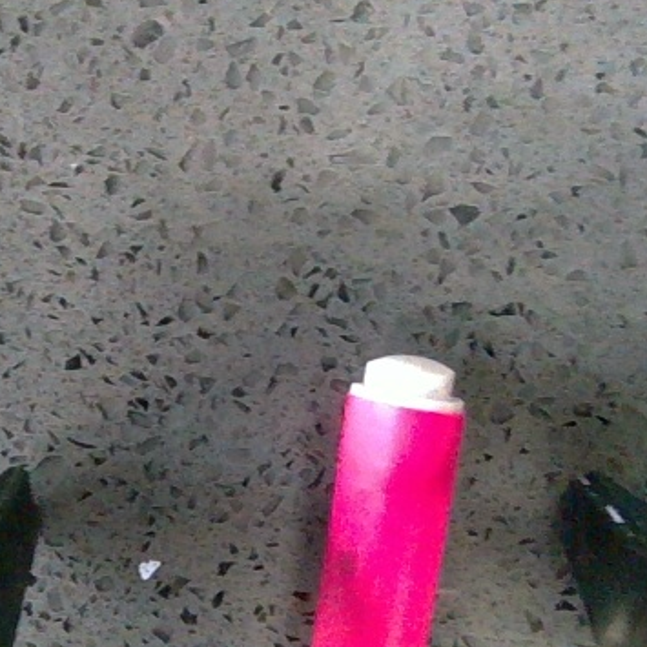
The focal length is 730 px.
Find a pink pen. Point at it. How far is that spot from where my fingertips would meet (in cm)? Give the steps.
Where the fingertips would meet: at (285, 496), depth ≈ 10.0 cm
Pink pen: at (403, 414), depth ≈ 8.9 cm
Ahead = object depth - fingertip depth = 8.9 - 10.0 = -1.1 cm
Right of the fingertips ≈ 1.4 cm
Down from the fingertips ≈ -1.3 cm
Total distance = √(ahead² + right² + down²) = √((-1.1)² + 1.4² + (-1.3)²) = 2.2 cm
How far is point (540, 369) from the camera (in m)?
0.10
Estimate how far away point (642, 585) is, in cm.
7.4
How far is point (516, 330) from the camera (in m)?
0.10
